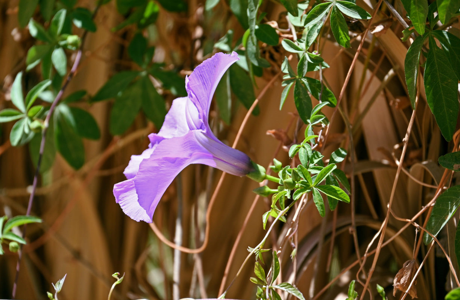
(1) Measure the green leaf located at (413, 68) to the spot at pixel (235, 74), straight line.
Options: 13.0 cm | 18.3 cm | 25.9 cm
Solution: 13.0 cm
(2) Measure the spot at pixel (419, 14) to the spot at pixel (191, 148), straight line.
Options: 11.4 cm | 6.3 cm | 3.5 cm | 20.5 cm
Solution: 11.4 cm
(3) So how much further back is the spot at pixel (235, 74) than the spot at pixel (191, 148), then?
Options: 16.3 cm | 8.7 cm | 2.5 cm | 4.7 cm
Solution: 8.7 cm
